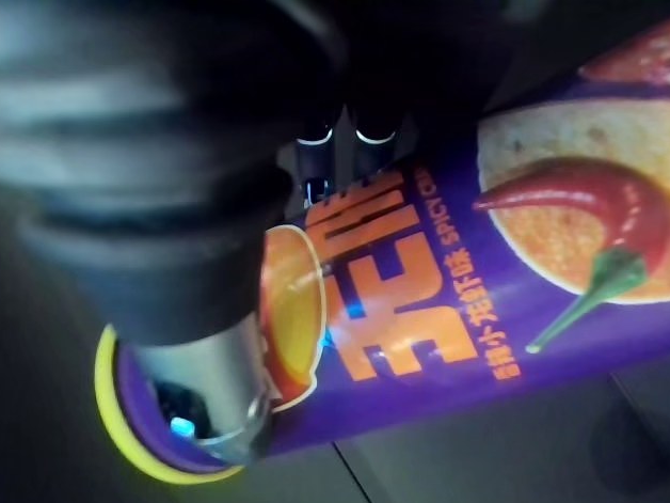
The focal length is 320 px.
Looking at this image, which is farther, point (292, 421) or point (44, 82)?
point (292, 421)

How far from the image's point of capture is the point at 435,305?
7.7 cm

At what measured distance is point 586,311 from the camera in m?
0.071

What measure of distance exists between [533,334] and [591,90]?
56 mm

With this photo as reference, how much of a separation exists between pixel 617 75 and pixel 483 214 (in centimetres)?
4.2

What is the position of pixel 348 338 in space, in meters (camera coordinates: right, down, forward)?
(0.003, 0.022, 0.082)

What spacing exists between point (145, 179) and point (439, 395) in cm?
8.0

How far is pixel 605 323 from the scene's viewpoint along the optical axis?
70 millimetres

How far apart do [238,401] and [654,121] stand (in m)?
0.107

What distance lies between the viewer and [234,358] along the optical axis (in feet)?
0.220

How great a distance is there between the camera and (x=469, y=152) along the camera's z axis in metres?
0.083

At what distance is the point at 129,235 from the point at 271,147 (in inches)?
1.04

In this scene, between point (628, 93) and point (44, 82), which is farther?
point (628, 93)

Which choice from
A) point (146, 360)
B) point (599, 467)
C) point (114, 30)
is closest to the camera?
point (114, 30)

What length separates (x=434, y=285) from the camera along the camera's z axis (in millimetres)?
78

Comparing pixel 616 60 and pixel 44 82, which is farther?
pixel 616 60

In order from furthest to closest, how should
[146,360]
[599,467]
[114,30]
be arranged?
[599,467], [146,360], [114,30]

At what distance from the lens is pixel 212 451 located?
7.6cm

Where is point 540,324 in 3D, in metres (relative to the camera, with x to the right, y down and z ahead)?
(0.046, 0.016, 0.073)

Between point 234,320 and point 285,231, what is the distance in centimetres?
3.9

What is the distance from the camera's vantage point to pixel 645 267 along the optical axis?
0.067 m

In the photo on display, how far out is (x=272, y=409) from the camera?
0.292ft

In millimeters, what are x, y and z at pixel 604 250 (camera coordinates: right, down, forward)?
(56, 0, 69)
